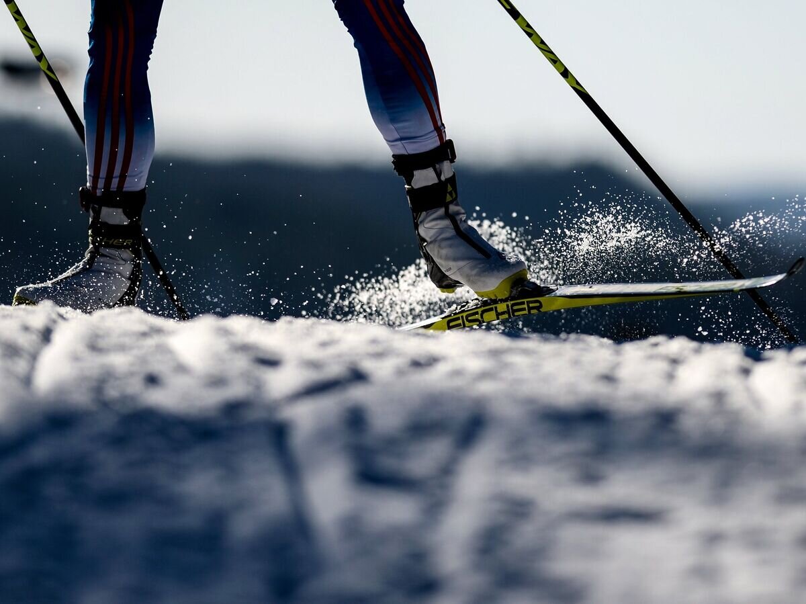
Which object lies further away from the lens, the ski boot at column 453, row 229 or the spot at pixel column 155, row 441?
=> The ski boot at column 453, row 229
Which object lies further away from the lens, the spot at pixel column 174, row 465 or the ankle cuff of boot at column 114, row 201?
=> The ankle cuff of boot at column 114, row 201
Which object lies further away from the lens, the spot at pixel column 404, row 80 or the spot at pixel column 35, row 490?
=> The spot at pixel column 404, row 80
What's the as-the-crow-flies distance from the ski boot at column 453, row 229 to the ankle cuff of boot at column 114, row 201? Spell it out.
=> Fifty-six centimetres
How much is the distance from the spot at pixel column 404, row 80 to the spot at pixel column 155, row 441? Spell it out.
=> Ninety-three centimetres
